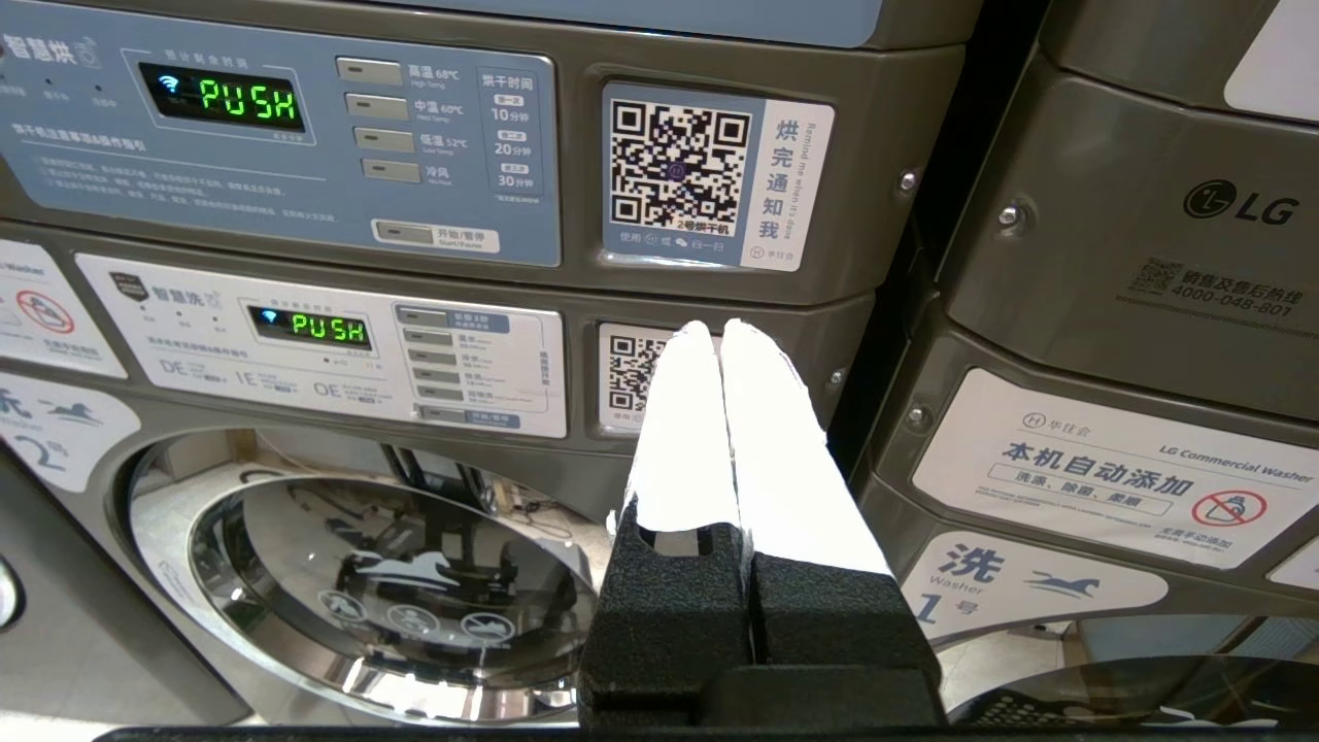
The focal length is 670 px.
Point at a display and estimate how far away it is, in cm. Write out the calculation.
Position in the image: (194, 94)
Edges: (148, 88), (297, 106)
Span in pixels = √((297 - 148)² + (106 - 88)²) = 150 px
True span ≈ 6.6 cm
Distance from the camera = focal length × true span / span in pixels = 670 × 6.6 / 150 = 29.5 cm
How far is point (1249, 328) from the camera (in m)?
0.286
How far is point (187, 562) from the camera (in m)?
0.613
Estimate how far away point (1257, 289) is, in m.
0.274
